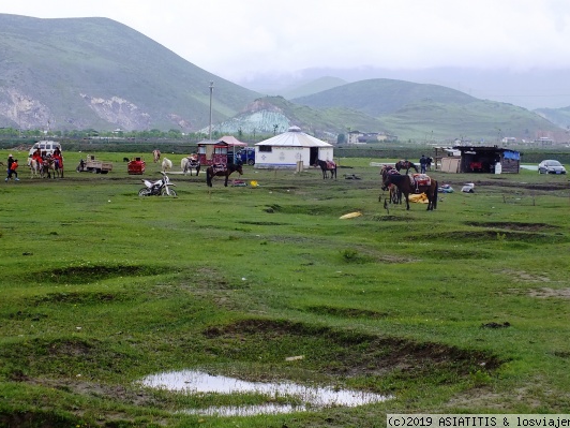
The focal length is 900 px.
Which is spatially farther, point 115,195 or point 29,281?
point 115,195

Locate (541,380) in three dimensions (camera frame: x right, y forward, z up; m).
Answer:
(3.48, 12.17, -2.25)

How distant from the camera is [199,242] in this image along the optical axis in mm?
26616

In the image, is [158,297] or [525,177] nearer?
[158,297]

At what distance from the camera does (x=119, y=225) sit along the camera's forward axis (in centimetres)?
2942

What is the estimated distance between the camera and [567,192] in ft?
182

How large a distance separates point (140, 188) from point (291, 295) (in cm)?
3218

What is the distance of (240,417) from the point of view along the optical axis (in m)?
11.3

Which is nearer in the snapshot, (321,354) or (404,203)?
(321,354)

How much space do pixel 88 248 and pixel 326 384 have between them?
39.6ft

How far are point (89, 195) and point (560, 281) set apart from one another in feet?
90.8

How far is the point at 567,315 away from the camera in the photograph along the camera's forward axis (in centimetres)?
1747

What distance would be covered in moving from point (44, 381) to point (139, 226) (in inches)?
665

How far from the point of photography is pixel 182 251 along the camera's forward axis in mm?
24806

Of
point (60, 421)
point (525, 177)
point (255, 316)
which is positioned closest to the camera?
point (60, 421)

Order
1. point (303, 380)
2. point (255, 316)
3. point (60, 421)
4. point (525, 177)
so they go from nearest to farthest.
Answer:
point (60, 421), point (303, 380), point (255, 316), point (525, 177)

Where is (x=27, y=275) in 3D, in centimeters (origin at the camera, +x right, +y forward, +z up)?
(-573, 2005, -136)

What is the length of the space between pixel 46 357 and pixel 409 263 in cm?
1225

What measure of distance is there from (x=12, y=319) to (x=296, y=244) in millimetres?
11970

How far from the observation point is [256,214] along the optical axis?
36.8 meters

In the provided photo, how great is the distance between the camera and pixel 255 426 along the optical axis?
10.6 metres

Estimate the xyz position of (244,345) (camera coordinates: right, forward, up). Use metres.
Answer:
(-0.71, 15.83, -2.32)

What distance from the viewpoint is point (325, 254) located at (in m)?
25.2
